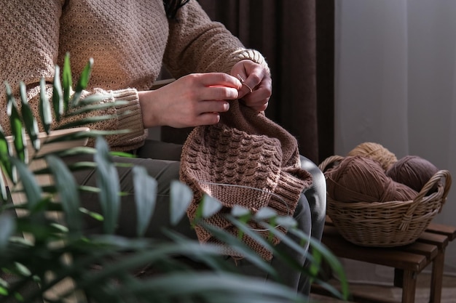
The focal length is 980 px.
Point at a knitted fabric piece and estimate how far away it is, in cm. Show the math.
Position in the image: (244, 168)
Endpoints: (223, 114), (272, 256)
Apparent size = sqrt((272 - 223)**2 + (256 - 114)**2) = 150 px
True size ~ 25.5 cm
Distance = focal length * true size / apparent size = 980 * 25.5 / 150 = 166.6 cm
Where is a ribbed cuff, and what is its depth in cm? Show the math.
Position in the image: (129, 113)
Endpoints: (124, 89), (133, 136)
Apparent size = sqrt((133 - 124)**2 + (136 - 89)**2) = 48 px
True size ~ 8.7 cm
Distance = focal length * true size / apparent size = 980 * 8.7 / 48 = 177.6 cm
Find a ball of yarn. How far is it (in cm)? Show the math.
Position in the image: (364, 182)
Endpoints: (325, 174), (416, 193)
Apparent size = sqrt((416 - 325)**2 + (193 - 174)**2) = 93 px
True size ~ 19.3 cm
Distance = focal length * true size / apparent size = 980 * 19.3 / 93 = 203.4 cm
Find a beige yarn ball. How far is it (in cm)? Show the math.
Position in the image: (375, 153)
Endpoints: (355, 147), (396, 160)
Apparent size = sqrt((396 - 355)**2 + (160 - 147)**2) = 43 px
True size ~ 9.9 cm
Distance = focal length * true size / apparent size = 980 * 9.9 / 43 = 225.6 cm
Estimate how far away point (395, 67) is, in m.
2.422
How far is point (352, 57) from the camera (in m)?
2.496
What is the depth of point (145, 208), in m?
1.008
